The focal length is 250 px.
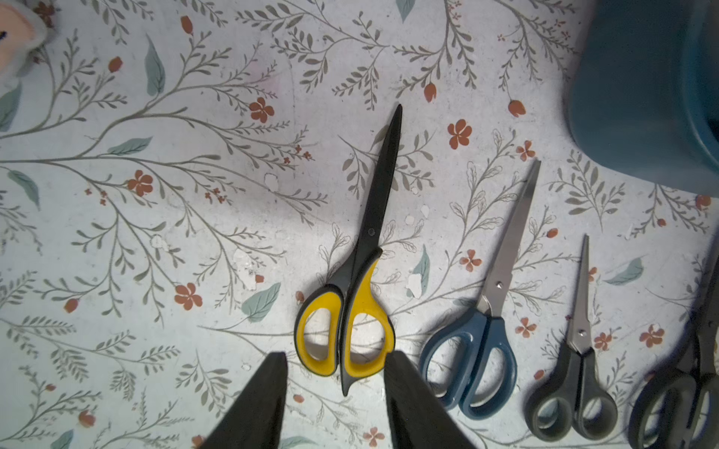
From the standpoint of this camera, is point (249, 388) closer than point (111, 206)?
Yes

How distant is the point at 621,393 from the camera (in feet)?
0.57

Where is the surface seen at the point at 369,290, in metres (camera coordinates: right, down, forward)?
(0.015, 0.040, 0.158)

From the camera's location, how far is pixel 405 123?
0.15m

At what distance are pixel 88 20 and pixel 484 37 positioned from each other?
23.0 centimetres

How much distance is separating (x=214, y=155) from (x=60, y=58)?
102 mm

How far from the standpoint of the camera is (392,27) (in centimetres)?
14.6

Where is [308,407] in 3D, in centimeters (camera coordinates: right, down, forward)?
(-2.6, 12.0, 17.5)

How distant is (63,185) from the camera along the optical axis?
15.6 cm

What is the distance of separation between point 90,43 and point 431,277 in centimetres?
24.4

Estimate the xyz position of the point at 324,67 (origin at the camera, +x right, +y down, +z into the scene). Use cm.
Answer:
(-1.3, -8.6, 14.8)

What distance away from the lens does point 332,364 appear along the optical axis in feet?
0.53

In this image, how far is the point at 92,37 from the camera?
5.77 inches

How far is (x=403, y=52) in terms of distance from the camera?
0.483ft

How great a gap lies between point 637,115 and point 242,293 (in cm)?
22.6

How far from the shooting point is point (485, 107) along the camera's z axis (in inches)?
5.94

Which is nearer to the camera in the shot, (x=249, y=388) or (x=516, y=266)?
(x=249, y=388)

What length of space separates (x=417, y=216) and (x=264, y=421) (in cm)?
12.6

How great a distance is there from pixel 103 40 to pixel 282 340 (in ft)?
0.66

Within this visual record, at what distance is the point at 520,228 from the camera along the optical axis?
156mm
